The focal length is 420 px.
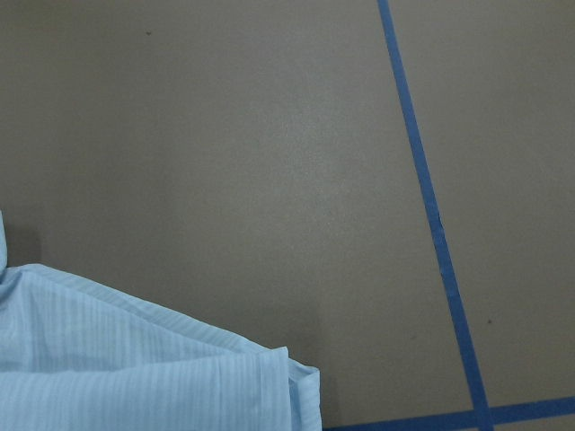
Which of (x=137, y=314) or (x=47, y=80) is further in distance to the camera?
(x=47, y=80)

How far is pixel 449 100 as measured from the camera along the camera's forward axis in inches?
14.08

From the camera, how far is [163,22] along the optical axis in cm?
36.4

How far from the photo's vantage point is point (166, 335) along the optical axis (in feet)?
0.857

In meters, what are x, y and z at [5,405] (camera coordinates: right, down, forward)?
(-0.162, 0.110, 0.237)

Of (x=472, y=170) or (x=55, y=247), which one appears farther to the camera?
(x=472, y=170)

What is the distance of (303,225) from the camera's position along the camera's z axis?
30.0 centimetres

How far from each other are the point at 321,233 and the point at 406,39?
0.690ft

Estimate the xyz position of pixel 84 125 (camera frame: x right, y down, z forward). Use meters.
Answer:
(-0.156, -0.068, 0.318)

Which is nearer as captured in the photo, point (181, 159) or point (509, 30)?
point (181, 159)

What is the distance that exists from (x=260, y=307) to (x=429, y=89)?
0.776ft

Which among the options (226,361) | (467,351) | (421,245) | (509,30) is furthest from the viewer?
(509,30)

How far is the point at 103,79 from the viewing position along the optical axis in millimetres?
335

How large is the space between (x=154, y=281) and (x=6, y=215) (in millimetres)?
115

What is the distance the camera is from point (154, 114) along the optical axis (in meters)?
0.327

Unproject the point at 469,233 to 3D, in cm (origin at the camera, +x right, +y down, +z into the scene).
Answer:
(13.5, 1.4, 31.0)

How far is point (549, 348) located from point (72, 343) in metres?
0.311

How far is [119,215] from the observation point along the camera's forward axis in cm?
29.2

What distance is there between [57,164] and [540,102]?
1.313 ft

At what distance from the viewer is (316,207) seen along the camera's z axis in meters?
0.307

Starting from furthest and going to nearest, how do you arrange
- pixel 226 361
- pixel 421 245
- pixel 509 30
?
pixel 509 30 → pixel 421 245 → pixel 226 361

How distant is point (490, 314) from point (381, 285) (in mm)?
78

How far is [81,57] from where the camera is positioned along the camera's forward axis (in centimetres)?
34.2
